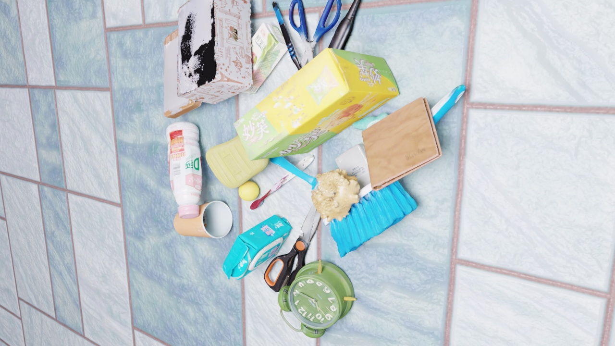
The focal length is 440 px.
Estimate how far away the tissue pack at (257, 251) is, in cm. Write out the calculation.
Edge pixels: (222, 269), (290, 224)
Real size parallel to the image plane ~ 15.1 cm
Size in pixels = sqrt((290 - 222)**2 + (269 - 224)**2) = 82 px
Depth = focal length * real size / size in pixels = 440 * 15.1 / 82 = 81.0 cm
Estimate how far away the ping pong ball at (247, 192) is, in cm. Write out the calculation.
Edge pixels: (238, 191), (260, 191)
Real size parallel to the image plane ~ 4.4 cm
Size in pixels = 260 - 238 = 22 px
Depth = focal length * real size / size in pixels = 440 * 4.4 / 22 = 88.0 cm
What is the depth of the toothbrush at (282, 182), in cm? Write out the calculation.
Edge pixels: (250, 208), (314, 155)
Real size parallel to the image plane ~ 15.7 cm
Size in pixels = sqrt((314 - 250)**2 + (208 - 155)**2) = 83 px
Depth = focal length * real size / size in pixels = 440 * 15.7 / 83 = 83.2 cm
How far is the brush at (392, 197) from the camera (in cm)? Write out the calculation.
Edge pixels: (463, 85), (342, 256)
Real size parallel to the image plane ~ 31.5 cm
Size in pixels = sqrt((463 - 342)**2 + (256 - 85)**2) = 209 px
Depth = focal length * real size / size in pixels = 440 * 31.5 / 209 = 66.3 cm
